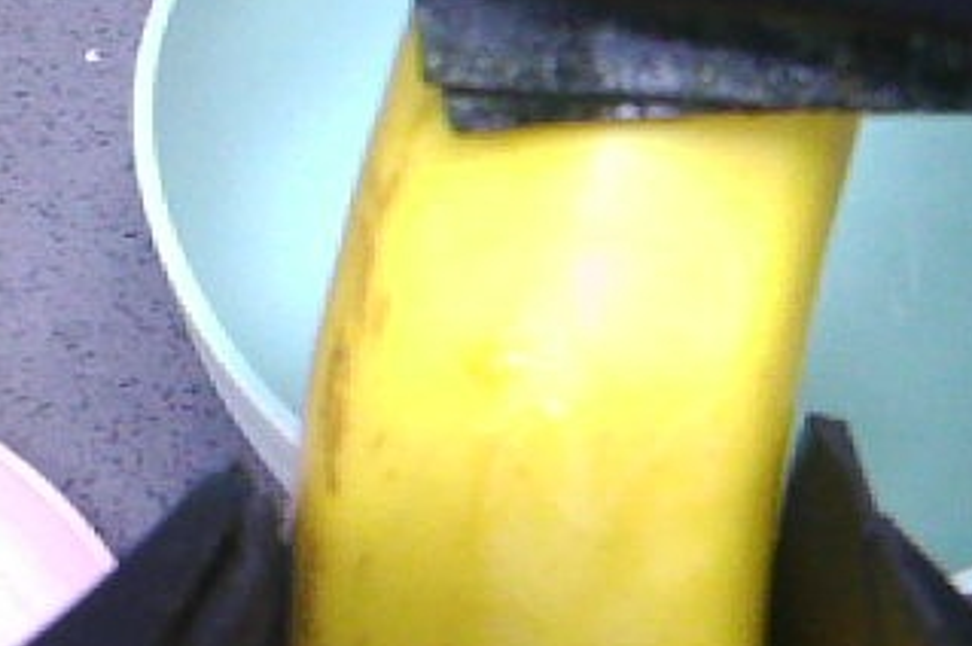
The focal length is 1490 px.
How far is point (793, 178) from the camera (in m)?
0.11
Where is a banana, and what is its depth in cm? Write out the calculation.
Position in the image: (568, 324)
Endpoints: (297, 541), (767, 581)
Apparent size = √((767 - 297)² + (581 - 541)²) = 472 px
True size ≈ 3.6 cm
Distance from the camera = focal length × true size / apparent size = 1490 × 3.6 / 472 = 11.4 cm
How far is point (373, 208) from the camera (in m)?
0.11
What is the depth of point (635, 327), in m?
0.10
